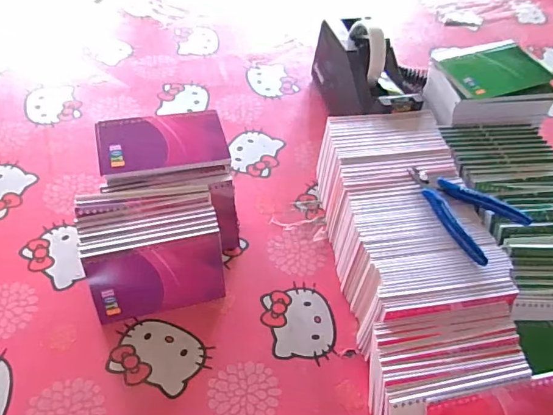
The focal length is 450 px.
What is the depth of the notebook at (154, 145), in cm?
47.1
